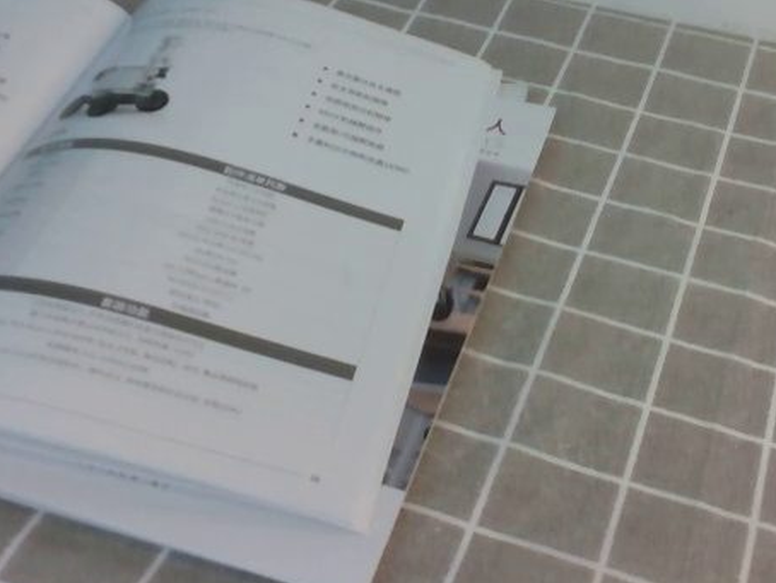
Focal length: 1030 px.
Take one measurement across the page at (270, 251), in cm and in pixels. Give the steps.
True size ≈ 20.0 cm
Endpoints: (3, 176), (431, 297)
Size in pixels = √((431 - 3)² + (297 - 176)²) = 445 px
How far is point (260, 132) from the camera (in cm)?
47.2
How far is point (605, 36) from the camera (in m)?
0.595
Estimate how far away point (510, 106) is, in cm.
53.4
